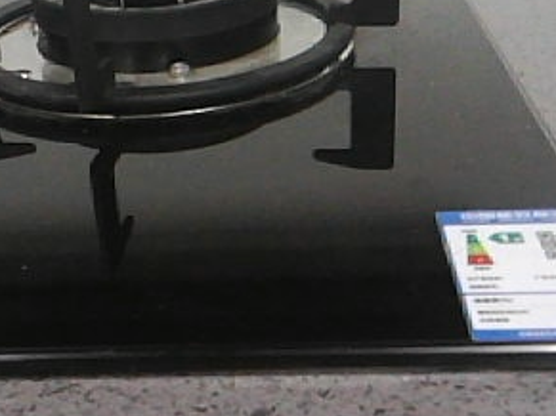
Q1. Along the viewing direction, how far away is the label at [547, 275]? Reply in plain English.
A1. The range from the camera to the label at [547, 275] is 10.0 in.

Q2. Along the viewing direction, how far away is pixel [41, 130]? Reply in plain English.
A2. The range from the camera to pixel [41, 130] is 14.0 in.

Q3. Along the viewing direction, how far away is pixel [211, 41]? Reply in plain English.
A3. The range from the camera to pixel [211, 41] is 15.3 in.

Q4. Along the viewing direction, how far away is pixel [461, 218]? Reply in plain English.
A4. The range from the camera to pixel [461, 218] is 11.1 in.

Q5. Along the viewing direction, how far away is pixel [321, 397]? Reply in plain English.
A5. The range from the camera to pixel [321, 397] is 8.7 in.

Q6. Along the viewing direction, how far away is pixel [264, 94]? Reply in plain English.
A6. The range from the camera to pixel [264, 94] is 14.6 in.

